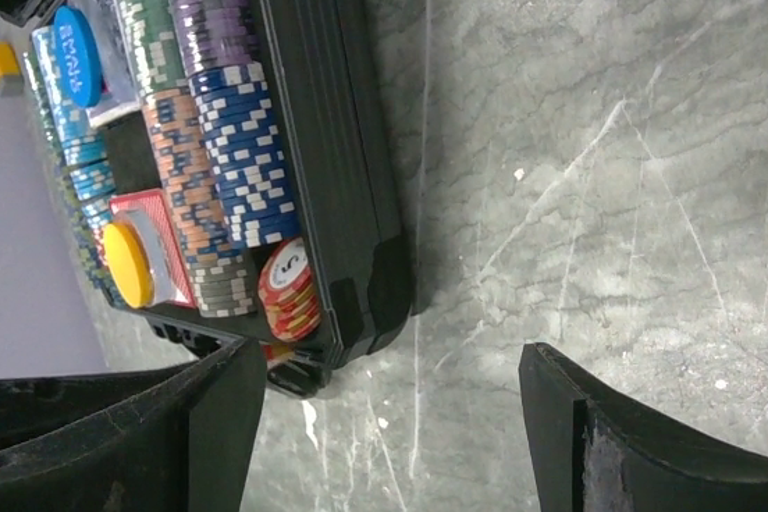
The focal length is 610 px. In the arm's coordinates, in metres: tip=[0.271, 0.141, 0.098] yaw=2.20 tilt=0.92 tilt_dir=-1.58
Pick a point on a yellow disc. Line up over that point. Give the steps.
Yellow disc: pixel (128, 265)
Where the gripper would land: (590, 264)
Offset right in the image ≈ -0.233 m
Offset up in the image ≈ -0.045 m
Image right, in the arm's axes = (cos(yaw), sin(yaw)) = (cos(2.20), sin(2.20)) = (-0.589, 0.808)
Image up, in the arm's axes = (-sin(yaw), cos(yaw)) = (-0.808, -0.589)
Move = offset right · image right + offset up · image up = -0.233 · (-0.589, 0.808) + (-0.045) · (-0.808, -0.589) = (0.174, -0.162) m
New position = tip + move = (0.271, 0.141) + (0.174, -0.162) = (0.445, -0.021) m
Distance to move = √(0.174² + (-0.162)²) = 0.238 m
Lined up to begin with (within 0.02 m)? 0.238 ≥ 0.02, so no
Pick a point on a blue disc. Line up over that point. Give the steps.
Blue disc: pixel (74, 45)
Where the gripper would land: (590, 264)
Offset right in the image ≈ -0.251 m
Offset up in the image ≈ 0.069 m
Image right, in the arm's axes = (cos(yaw), sin(yaw)) = (cos(2.20), sin(2.20)) = (-0.589, 0.808)
Image up, in the arm's axes = (-sin(yaw), cos(yaw)) = (-0.808, -0.589)
Move = offset right · image right + offset up · image up = -0.251 · (-0.589, 0.808) + 0.069 · (-0.808, -0.589) = (0.092, -0.243) m
New position = tip + move = (0.271, 0.141) + (0.092, -0.243) = (0.363, -0.102) m
Distance to move = √(0.092² + (-0.243)²) = 0.260 m
Lined up to begin with (within 0.02 m)? 0.260 ≥ 0.02, so no
